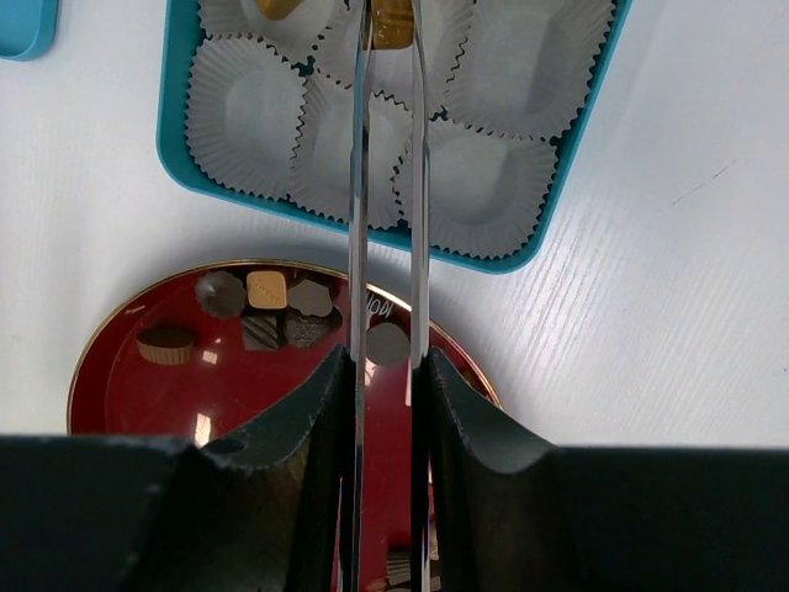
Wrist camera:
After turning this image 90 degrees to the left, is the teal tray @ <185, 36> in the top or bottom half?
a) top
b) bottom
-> b
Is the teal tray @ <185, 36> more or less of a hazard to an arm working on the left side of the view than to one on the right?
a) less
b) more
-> b
